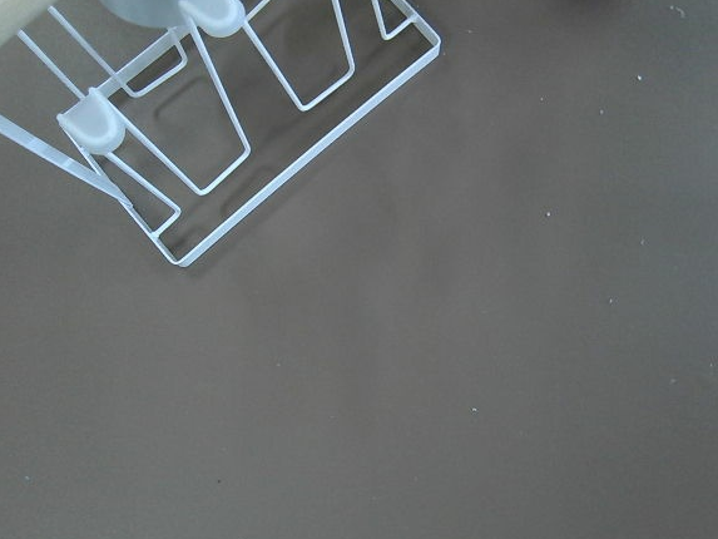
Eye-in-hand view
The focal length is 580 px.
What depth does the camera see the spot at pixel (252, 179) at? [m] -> 0.385 meters
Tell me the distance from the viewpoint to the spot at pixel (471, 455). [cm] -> 35.5 centimeters
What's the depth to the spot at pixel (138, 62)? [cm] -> 39.1 centimeters
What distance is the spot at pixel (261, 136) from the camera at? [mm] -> 389 millimeters
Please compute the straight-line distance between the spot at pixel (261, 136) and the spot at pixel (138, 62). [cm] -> 9.7 centimeters
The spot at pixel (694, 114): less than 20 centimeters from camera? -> no
